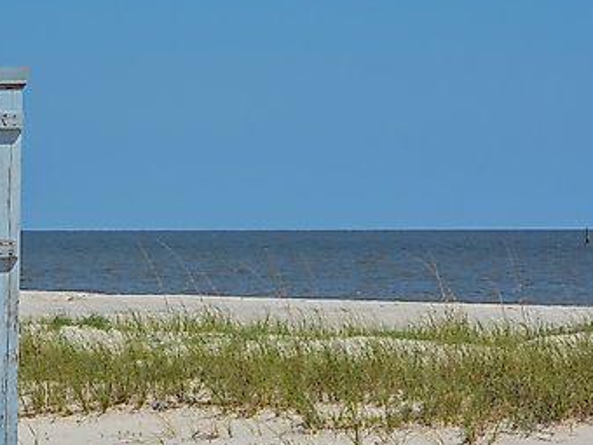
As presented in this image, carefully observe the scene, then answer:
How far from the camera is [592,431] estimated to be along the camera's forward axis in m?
22.1

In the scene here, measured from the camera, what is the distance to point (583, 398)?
898 inches

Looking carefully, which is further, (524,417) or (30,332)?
(30,332)

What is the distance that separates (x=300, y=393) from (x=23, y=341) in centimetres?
731

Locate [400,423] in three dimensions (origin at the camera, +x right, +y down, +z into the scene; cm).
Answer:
(69, 133, 2277)

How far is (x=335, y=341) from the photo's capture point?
30228 millimetres

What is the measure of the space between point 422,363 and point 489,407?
2.84 m

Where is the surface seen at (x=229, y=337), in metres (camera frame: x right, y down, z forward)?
(-0.60, 1.03, 30.56)

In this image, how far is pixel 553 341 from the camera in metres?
27.9

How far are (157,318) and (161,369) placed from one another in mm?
14516

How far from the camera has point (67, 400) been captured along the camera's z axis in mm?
25137

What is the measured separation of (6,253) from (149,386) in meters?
11.2

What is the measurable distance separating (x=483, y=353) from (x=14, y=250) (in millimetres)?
11960

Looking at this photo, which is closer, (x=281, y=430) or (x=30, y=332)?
(x=281, y=430)

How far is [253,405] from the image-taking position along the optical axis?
24.0 meters

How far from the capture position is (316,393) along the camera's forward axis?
24.5 m

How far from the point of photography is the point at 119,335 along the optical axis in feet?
108

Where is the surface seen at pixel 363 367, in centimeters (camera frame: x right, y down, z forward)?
(49, 106, 2521)

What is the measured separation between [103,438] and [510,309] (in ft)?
101

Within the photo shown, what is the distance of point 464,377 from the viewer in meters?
24.3
